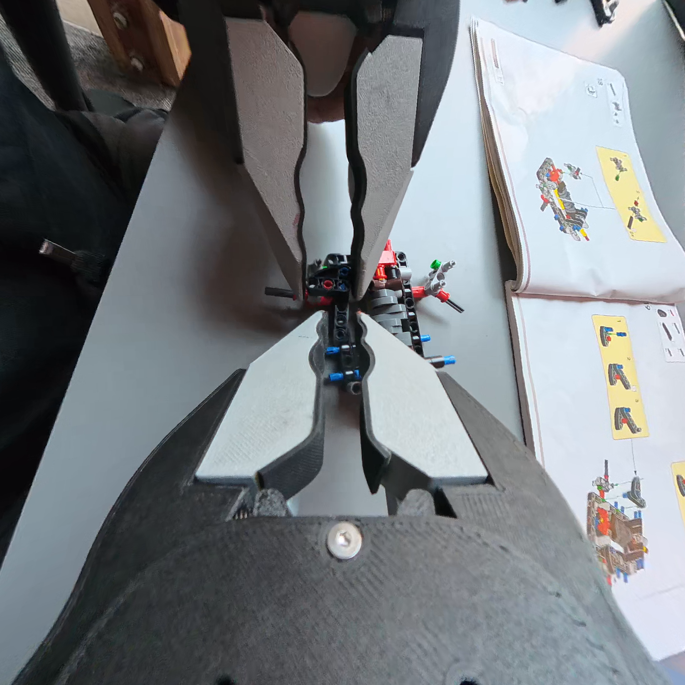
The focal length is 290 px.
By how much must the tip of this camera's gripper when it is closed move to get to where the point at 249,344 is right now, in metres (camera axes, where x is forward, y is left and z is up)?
(0.016, 0.054, -0.015)

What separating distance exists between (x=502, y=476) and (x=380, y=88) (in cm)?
13.5

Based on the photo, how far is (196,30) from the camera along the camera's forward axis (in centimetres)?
9.4

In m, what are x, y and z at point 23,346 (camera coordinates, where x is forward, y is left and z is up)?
(0.149, 0.166, -0.002)

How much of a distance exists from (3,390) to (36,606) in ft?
0.333

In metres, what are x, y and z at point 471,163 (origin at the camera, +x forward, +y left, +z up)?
(0.239, -0.107, 0.149)

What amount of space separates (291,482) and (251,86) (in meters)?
0.131

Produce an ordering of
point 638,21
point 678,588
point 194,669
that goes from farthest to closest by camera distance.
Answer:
point 638,21
point 678,588
point 194,669

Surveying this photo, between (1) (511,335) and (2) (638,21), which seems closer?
(1) (511,335)

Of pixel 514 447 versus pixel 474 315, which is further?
pixel 474 315

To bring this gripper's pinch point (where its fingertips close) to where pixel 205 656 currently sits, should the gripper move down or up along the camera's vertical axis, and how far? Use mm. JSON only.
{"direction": "down", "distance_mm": 56}

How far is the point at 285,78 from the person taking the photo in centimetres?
10.3

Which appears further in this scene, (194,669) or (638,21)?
(638,21)

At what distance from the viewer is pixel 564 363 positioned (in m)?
0.223

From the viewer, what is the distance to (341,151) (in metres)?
0.208

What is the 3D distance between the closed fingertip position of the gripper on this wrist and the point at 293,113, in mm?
87

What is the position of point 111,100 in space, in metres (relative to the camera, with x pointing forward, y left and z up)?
(0.807, 0.649, 0.681)

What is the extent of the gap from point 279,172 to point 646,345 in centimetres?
32.7

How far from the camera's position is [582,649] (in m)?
0.039

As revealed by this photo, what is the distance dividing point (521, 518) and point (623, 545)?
0.829 feet

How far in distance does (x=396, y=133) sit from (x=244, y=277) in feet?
0.361

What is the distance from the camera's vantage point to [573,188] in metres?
0.257

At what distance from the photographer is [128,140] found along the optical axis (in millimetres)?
275

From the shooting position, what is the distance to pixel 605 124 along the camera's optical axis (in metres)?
0.294

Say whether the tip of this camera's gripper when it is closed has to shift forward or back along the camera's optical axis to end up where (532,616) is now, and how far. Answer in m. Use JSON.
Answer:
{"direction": "back", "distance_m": 0.111}

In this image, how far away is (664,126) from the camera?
0.323m

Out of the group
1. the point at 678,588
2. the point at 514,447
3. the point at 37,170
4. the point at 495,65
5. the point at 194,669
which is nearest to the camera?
the point at 194,669
